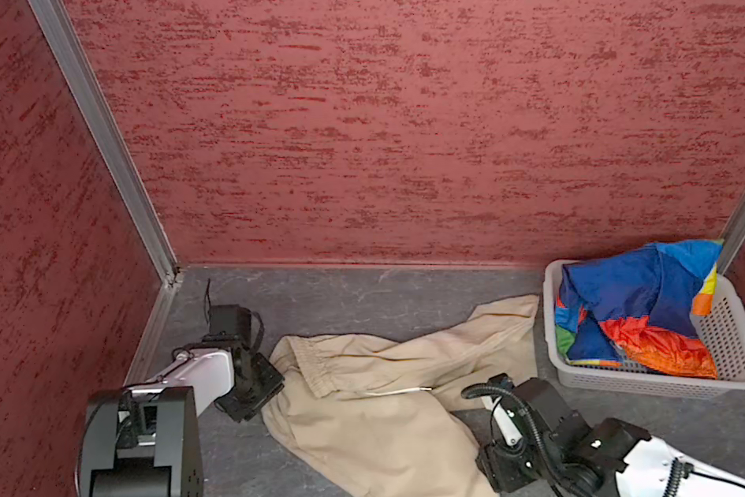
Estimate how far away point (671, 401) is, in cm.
103.1
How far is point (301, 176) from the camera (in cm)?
109.2
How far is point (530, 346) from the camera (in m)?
1.107
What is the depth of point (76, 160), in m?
0.957
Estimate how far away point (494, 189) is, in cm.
111.1
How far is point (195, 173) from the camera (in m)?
1.094
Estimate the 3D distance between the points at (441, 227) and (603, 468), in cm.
70.8
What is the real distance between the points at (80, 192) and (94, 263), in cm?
12.4
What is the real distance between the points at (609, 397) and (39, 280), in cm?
96.1
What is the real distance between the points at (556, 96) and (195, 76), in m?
0.601
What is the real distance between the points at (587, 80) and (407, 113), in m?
0.303
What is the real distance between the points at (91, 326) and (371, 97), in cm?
63.0
